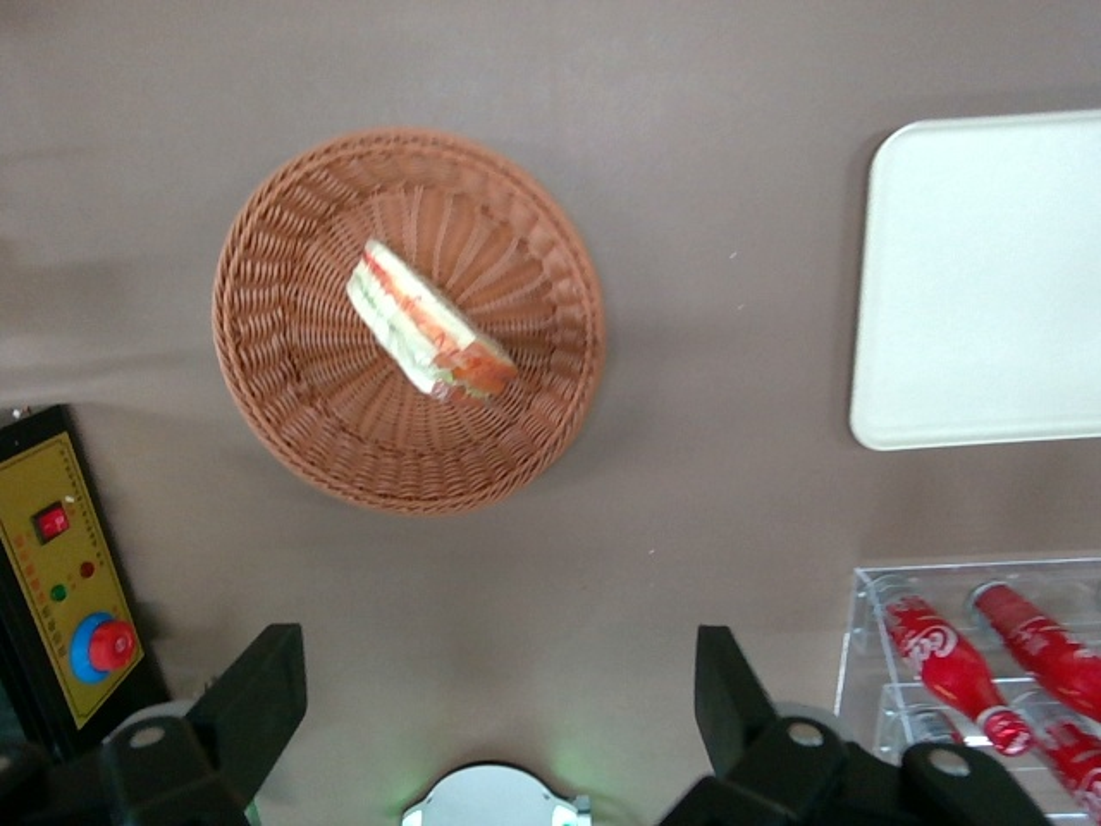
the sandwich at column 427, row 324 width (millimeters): 54
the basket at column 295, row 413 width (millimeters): 288
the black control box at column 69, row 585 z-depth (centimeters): 55
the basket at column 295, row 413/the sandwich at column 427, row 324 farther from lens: basket
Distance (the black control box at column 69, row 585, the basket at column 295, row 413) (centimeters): 24
